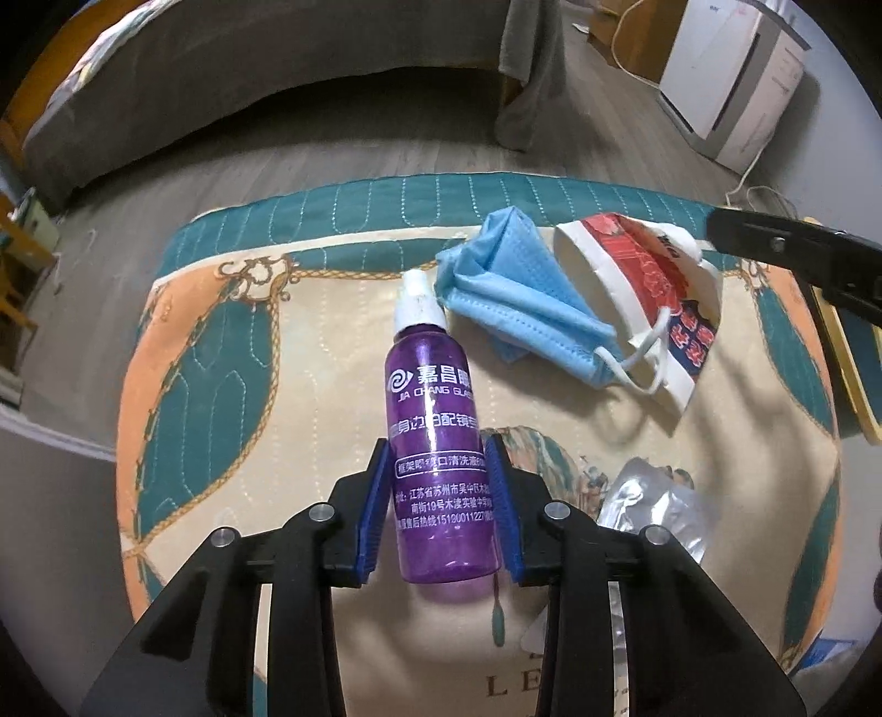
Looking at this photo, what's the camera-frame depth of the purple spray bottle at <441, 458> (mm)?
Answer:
99 mm
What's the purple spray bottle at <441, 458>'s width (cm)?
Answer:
2.9 cm
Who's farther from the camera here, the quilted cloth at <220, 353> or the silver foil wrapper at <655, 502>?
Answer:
the quilted cloth
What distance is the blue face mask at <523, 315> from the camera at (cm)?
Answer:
12.8 cm
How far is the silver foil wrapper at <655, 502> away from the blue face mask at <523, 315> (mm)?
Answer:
100 mm
